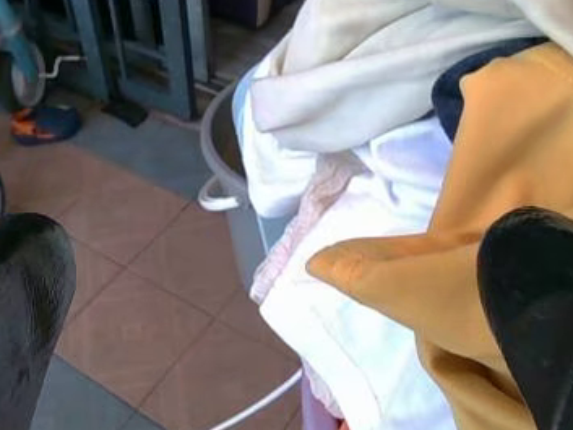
Which lies at a shorter distance from the camera: the spot at (507, 77) or the spot at (195, 412)? the spot at (507, 77)
i need the depth for the spot at (505, 159) about 17.2 cm
What's the camera's distance to the spot at (455, 396)? about 16.0 cm
What distance is the spot at (404, 99) from the camera at? about 22.4 cm
Which has more distance from the camera: the spot at (265, 297) or the spot at (190, 257)? the spot at (190, 257)
If you stretched a string from the spot at (265, 297) straight to the spot at (505, 159), how long would it be? about 13.5 cm
How far is it from the spot at (190, 257) over to the spot at (195, 412)? about 26.0 cm
